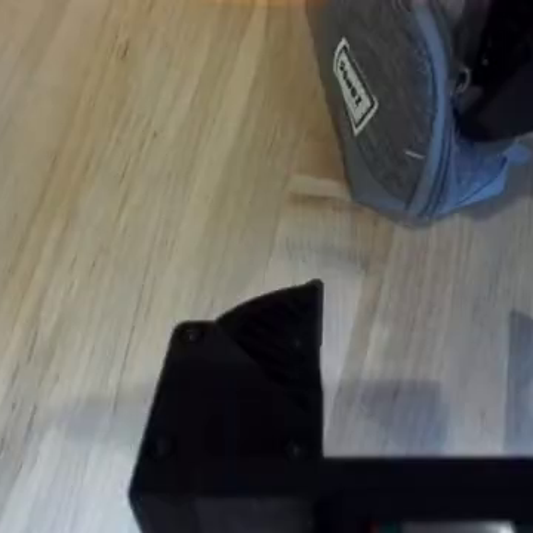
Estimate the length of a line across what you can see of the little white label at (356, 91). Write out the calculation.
True span: about 3.8 cm
Opposite edges: (341, 42), (366, 121)
Apparent span = sqrt((366 - 341)^2 + (121 - 42)^2) = 83 px
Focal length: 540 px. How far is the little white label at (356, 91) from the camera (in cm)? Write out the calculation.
Depth = focal length * true span / apparent span = 540 * 3.8 / 83 = 24.7 cm
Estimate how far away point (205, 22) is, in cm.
28.9
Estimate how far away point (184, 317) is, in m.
0.247
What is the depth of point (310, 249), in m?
0.260
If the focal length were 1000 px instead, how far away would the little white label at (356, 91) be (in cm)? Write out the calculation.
Depth = focal length * true span / apparent span = 1000 * 3.8 / 83 = 45.8 cm
